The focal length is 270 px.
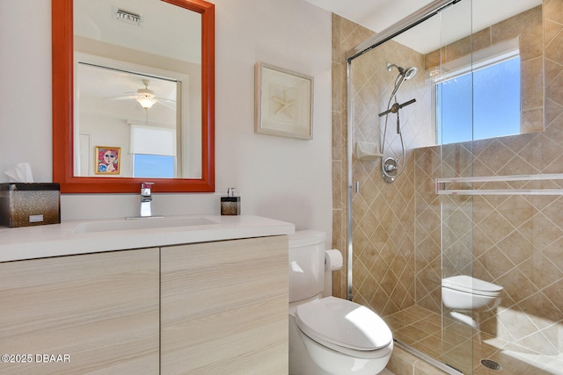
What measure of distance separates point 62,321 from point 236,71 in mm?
1265

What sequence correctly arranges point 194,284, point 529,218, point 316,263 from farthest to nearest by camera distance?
point 529,218
point 316,263
point 194,284

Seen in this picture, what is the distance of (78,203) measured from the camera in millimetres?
1094

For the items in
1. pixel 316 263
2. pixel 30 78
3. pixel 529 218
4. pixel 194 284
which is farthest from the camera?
pixel 529 218

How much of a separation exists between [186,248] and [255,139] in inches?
34.1

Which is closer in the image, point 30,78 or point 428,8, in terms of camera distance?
point 30,78

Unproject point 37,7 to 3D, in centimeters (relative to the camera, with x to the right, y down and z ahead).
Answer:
(-94, -69, 104)

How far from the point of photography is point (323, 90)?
178 centimetres

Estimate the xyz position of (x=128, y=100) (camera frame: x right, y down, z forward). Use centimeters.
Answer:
(-67, -38, 120)

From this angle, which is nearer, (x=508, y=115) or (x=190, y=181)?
(x=190, y=181)

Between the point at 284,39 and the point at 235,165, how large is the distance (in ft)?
2.72

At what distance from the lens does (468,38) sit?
4.94 feet

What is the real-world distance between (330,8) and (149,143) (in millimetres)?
1445

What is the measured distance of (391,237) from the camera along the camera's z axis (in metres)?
2.08

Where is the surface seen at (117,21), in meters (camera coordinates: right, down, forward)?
(-0.72, -0.73, 1.18)

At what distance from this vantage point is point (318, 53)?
176 centimetres

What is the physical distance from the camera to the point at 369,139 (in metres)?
1.96

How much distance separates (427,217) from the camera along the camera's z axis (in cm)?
215

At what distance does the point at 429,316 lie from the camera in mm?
2006

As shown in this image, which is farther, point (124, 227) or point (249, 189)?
point (249, 189)

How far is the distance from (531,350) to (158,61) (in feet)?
8.30

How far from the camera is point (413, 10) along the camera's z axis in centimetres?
180

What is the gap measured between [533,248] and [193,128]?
83.3 inches
